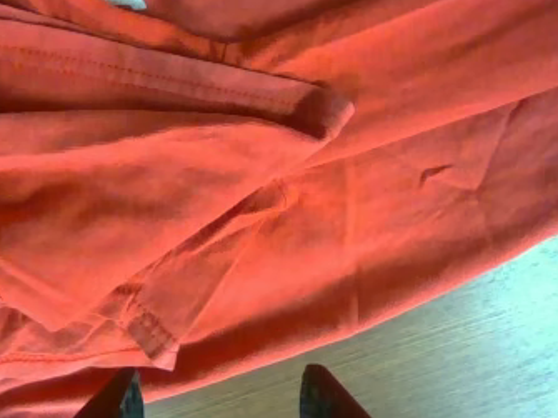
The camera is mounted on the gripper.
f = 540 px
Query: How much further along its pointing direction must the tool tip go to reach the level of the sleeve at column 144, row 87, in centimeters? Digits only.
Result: 13.1
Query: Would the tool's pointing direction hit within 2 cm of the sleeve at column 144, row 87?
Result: Nope
